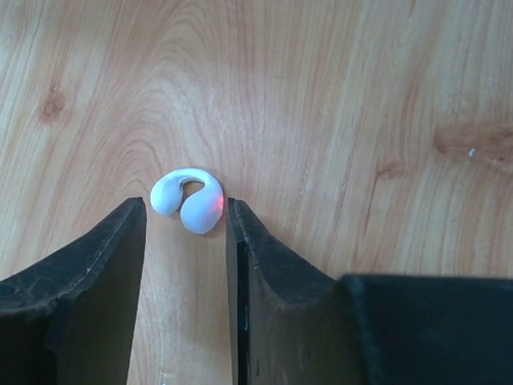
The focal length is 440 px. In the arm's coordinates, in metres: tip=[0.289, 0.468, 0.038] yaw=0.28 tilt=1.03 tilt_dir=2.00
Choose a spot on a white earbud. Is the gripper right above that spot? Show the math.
White earbud: pixel (203, 204)
Going straight down, the gripper lands at: (191, 212)
Gap right in the image ≈ 0.004 m
Gap up in the image ≈ 0.003 m
Image right, in the arm's axes = (cos(yaw), sin(yaw)) = (cos(0.28), sin(0.28)) = (0.961, 0.276)
Image up, in the arm's axes = (-sin(yaw), cos(yaw)) = (-0.276, 0.961)
Move = gap right × image right + gap up × image up = 0.004 × (0.961, 0.276) + 0.003 × (-0.276, 0.961) = (0.003, 0.004) m
Goal = tip + move = (0.289, 0.468) + (0.003, 0.004) = (0.292, 0.472) m
Length of the move = √(0.003² + 0.004²) = 0.005 m
Lined up (within 0.02 m)? 0.005 < 0.02, so yes
